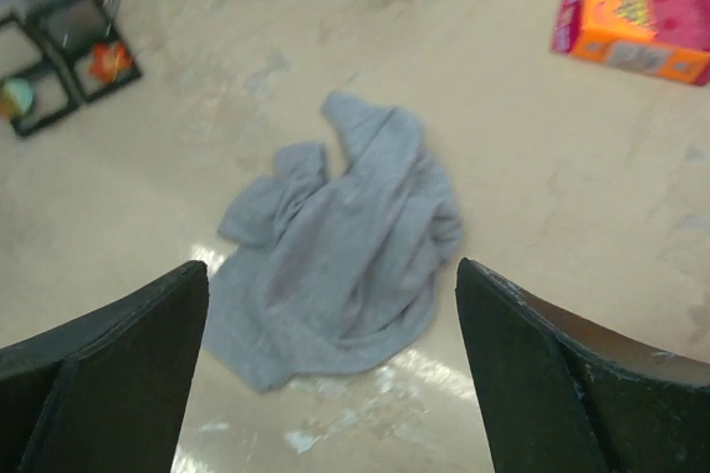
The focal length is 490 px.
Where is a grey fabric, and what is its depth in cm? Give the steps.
Position in the image: (326, 286)
Edge pixels: (233, 370), (429, 155)
Apparent span = sqrt((429 - 233)^2 + (370 - 155)^2) = 291 px
Physical span ≈ 24.7 cm
Distance from the camera = focal length * physical span / apparent span = 490 * 24.7 / 291 = 41.6 cm
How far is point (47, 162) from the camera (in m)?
0.49
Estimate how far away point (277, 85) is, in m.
0.51
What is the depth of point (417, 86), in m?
0.50
